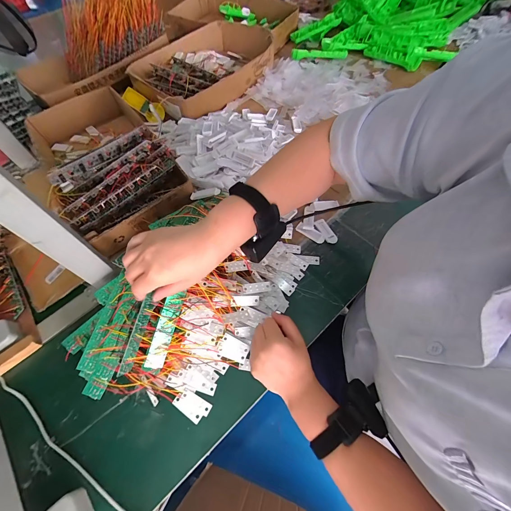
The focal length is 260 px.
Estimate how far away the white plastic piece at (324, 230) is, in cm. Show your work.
Endpoints: (316, 220), (334, 244)
Physical span ≈ 5.7 cm
Span in pixels = √((334 − 316)² + (244 − 220)²) = 30 px
Distance = focal length × physical span / span in pixels = 260 × 5.7 / 30 = 49.4 cm
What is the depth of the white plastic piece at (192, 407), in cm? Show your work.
Endpoints: (179, 393), (207, 416)
Physical span ≈ 5.2 cm
Span in pixels = √((207 − 179)² + (416 − 393)²) = 36 px
Distance = focal length × physical span / span in pixels = 260 × 5.2 / 36 = 37.6 cm
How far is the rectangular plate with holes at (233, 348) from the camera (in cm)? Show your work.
Endpoints: (218, 342), (247, 356)
Physical span ≈ 5.0 cm
Span in pixels = √((247 − 218)² + (356 − 342)²) = 32 px
Distance = focal length × physical span / span in pixels = 260 × 5.0 / 32 = 40.6 cm
